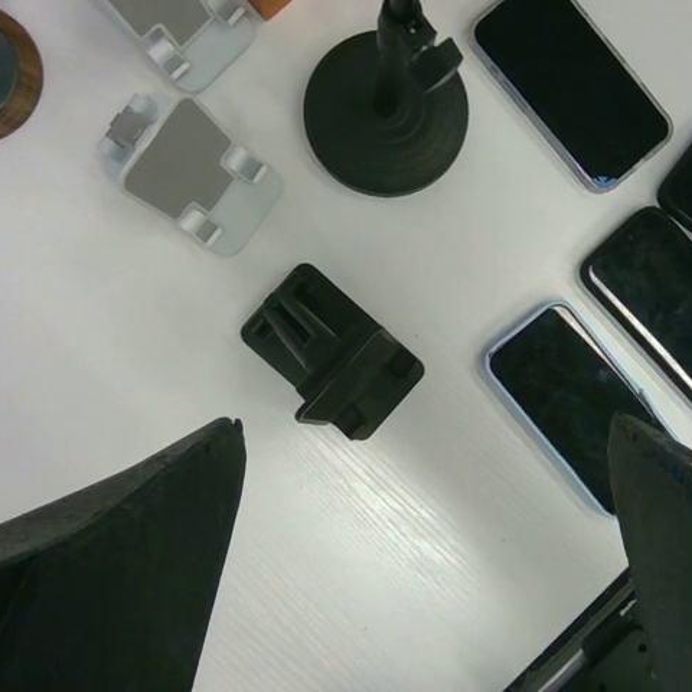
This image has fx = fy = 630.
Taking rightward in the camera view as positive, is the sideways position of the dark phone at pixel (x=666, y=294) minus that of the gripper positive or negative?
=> Positive
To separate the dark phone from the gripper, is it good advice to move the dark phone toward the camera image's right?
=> Yes
